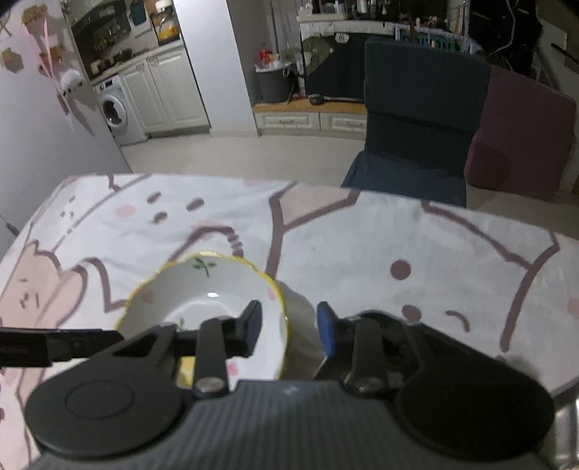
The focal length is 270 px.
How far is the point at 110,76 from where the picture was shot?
1855mm

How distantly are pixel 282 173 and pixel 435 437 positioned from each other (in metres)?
1.656

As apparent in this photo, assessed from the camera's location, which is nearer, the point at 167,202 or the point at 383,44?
the point at 167,202

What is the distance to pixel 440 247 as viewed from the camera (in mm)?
243

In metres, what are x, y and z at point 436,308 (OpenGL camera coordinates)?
(0.128, -0.054, -0.206)

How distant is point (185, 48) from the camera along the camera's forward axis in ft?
5.013

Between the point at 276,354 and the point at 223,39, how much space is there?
1.979m

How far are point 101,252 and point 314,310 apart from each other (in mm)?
305

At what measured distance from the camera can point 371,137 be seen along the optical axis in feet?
2.829

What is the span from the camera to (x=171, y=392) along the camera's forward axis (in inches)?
1.98

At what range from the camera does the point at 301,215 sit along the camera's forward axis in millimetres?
298

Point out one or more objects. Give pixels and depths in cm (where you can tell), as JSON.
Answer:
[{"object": "dark blue chair", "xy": [416, 119], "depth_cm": 73.1}, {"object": "maroon chair", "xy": [521, 137]}, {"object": "metal tray", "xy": [568, 409]}]

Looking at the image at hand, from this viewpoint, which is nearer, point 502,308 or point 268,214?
point 502,308

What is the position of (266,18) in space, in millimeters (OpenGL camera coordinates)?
(-185, 1810, -1572)

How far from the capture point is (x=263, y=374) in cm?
18.9

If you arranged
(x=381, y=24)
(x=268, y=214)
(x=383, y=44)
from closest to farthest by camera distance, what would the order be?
(x=268, y=214) → (x=383, y=44) → (x=381, y=24)

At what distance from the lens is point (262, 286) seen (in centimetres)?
20.8

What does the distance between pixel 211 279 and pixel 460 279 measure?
23.2 cm
